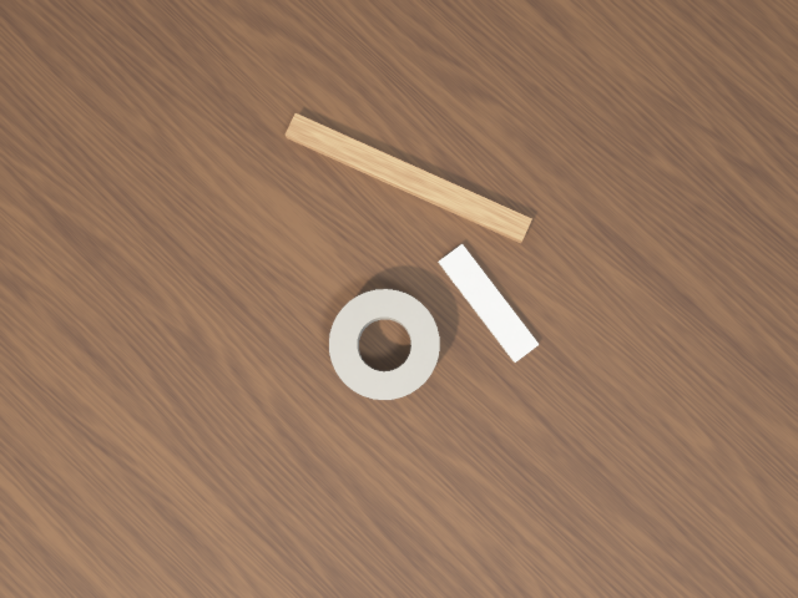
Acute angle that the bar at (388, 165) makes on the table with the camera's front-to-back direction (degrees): 64 deg
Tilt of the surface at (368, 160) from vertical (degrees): 90 deg
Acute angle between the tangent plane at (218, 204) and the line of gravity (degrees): 90 deg
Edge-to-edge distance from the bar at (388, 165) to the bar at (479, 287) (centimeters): 1.6cm
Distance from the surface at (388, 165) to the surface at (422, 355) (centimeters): 12.0cm
